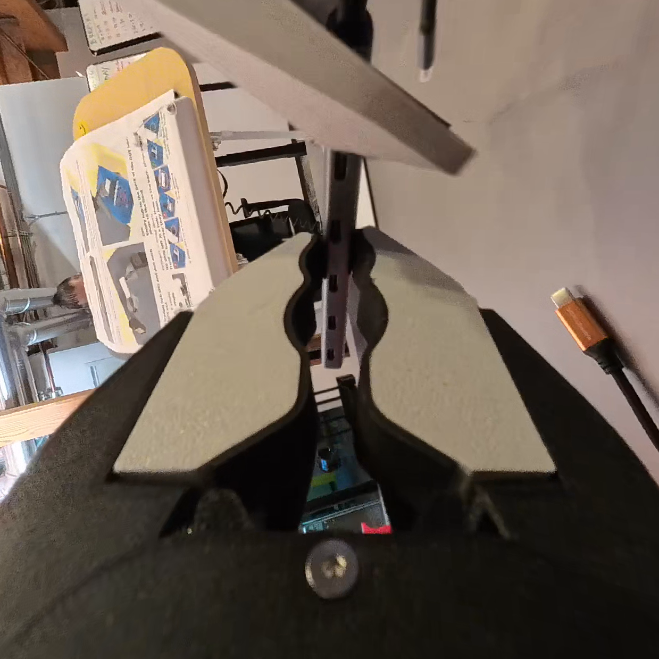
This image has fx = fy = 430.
Determine whether the spot at pixel (492,218) or the spot at pixel (160,486) is closer to the camera.
(a) the spot at pixel (160,486)
(b) the spot at pixel (492,218)
a
How far from the camera would you say the spot at pixel (217,435) is?
(a) 131 mm
(b) 39 mm
(c) 71 mm
(d) 21 mm
c
How far from the camera would you say the spot at pixel (64,363) is?
(a) 1267 mm
(b) 2233 mm
(c) 6930 mm
(d) 3933 mm
d
For my depth test, please say which of the spot at pixel (511,156) and the spot at pixel (220,18) is the farther object.
(a) the spot at pixel (511,156)
(b) the spot at pixel (220,18)
a
Kindly provide the distance between the spot at pixel (300,41) and the spot at pixel (64,363).
(a) 4545 mm
(b) 8562 mm
a
